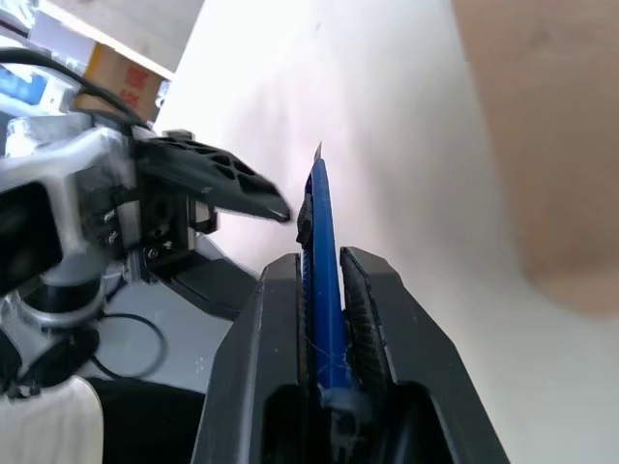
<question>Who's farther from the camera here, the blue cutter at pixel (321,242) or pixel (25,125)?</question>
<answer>pixel (25,125)</answer>
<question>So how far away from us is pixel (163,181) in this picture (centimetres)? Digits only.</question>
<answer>15.0</answer>
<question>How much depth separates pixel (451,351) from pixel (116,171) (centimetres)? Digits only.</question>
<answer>9.0</answer>
